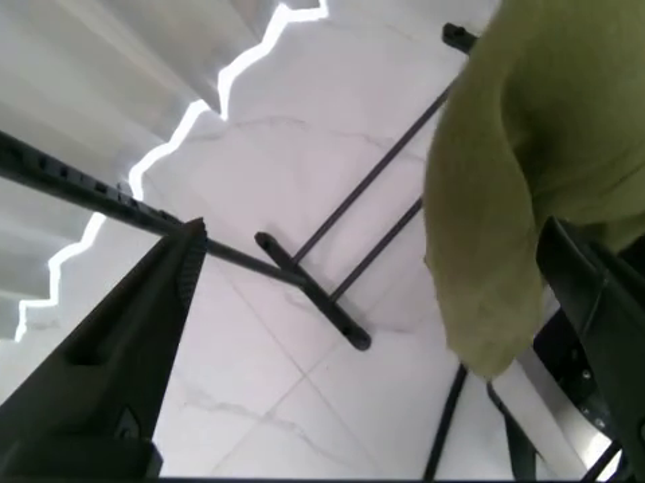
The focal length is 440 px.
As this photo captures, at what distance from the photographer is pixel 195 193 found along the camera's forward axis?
4.218 feet

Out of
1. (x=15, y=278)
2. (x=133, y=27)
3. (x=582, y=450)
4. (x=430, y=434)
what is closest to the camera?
(x=582, y=450)

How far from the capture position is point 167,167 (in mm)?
1345

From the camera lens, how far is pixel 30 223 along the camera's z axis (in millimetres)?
1248

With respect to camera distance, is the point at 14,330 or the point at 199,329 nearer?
the point at 199,329

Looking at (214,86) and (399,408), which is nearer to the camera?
(399,408)

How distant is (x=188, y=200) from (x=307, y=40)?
1.915 feet

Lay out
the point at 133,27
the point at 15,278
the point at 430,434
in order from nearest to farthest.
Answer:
the point at 430,434
the point at 133,27
the point at 15,278

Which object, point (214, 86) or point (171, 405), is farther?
point (214, 86)

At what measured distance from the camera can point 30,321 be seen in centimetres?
137.2

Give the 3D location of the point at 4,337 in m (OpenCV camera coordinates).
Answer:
(-0.968, 0.294, 1.351)

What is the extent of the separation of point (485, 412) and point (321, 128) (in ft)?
2.626

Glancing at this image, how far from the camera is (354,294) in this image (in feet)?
3.362

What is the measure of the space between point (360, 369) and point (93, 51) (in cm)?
98.3

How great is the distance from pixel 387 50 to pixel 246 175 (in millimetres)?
517

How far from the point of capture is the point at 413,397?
0.913 m

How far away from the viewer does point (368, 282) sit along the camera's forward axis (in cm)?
101.9

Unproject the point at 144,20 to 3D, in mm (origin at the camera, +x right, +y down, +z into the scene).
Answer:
(-435, -542, 1077)

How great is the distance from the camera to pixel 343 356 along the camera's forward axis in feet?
3.260

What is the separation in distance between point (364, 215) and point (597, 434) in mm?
652

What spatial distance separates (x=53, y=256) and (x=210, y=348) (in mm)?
637

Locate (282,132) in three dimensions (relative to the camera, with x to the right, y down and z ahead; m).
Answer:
(-0.109, -0.308, 1.231)

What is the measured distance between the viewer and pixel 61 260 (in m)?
1.378
